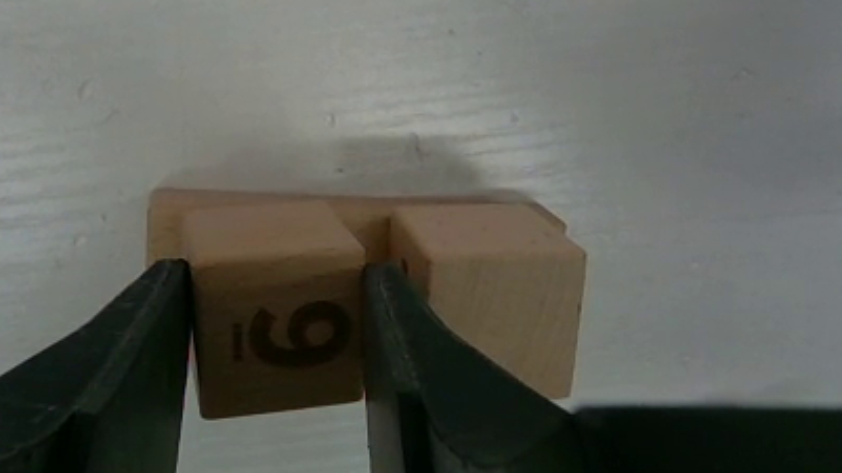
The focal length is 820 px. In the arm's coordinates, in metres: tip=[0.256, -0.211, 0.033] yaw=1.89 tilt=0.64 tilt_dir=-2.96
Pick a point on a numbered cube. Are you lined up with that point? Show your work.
Numbered cube: at (280, 343)
Spot straight below the gripper: (268, 320)
Gap right in the picture ≈ 0.001 m
Gap up in the picture ≈ 0.000 m
Picture right, in the arm's axes = (cos(yaw), sin(yaw)) = (cos(1.89), sin(1.89)) = (-0.314, 0.949)
Picture up, in the arm's axes = (-sin(yaw), cos(yaw)) = (-0.949, -0.314)
Move = gap right × picture right + gap up × picture up = 0.001 × (-0.314, 0.949) + 0.000 × (-0.949, -0.314) = (0.000, 0.001) m
New position = tip + move = (0.256, -0.211) + (0.000, 0.001) = (0.256, -0.210) m
Distance to move = √(0.000² + 0.001²) = 0.001 m
Lined up (within 0.02 m)? 0.001 < 0.02, so yes
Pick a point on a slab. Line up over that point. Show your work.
Slab: at (238, 217)
Spot straight below the gripper: (268, 320)
Gap right in the picture ≈ -0.005 m
Gap up in the picture ≈ 0.016 m
Picture right, in the arm's axes = (cos(yaw), sin(yaw)) = (cos(1.89), sin(1.89)) = (-0.314, 0.949)
Picture up, in the arm's axes = (-sin(yaw), cos(yaw)) = (-0.949, -0.314)
Move = gap right × picture right + gap up × picture up = -0.005 × (-0.314, 0.949) + 0.016 × (-0.949, -0.314) = (-0.014, -0.010) m
New position = tip + move = (0.256, -0.211) + (-0.014, -0.010) = (0.242, -0.221) m
Distance to move = √((-0.014)² + (-0.010)²) = 0.017 m
Lined up before the move (within 0.02 m)? 0.017 < 0.02, so yes
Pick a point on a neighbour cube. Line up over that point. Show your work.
Neighbour cube: at (494, 295)
Spot straight below the gripper: (268, 320)
Gap right in the picture ≈ 0.040 m
Gap up in the picture ≈ 0.005 m
Picture right, in the arm's axes = (cos(yaw), sin(yaw)) = (cos(1.89), sin(1.89)) = (-0.314, 0.949)
Picture up, in the arm's axes = (-sin(yaw), cos(yaw)) = (-0.949, -0.314)
Move = gap right × picture right + gap up × picture up = 0.040 × (-0.314, 0.949) + 0.005 × (-0.949, -0.314) = (-0.017, 0.036) m
New position = tip + move = (0.256, -0.211) + (-0.017, 0.036) = (0.239, -0.175) m
Distance to move = √((-0.017)² + 0.036²) = 0.040 m
Lined up before the move (within 0.02 m)? 0.040 ≥ 0.02, so no
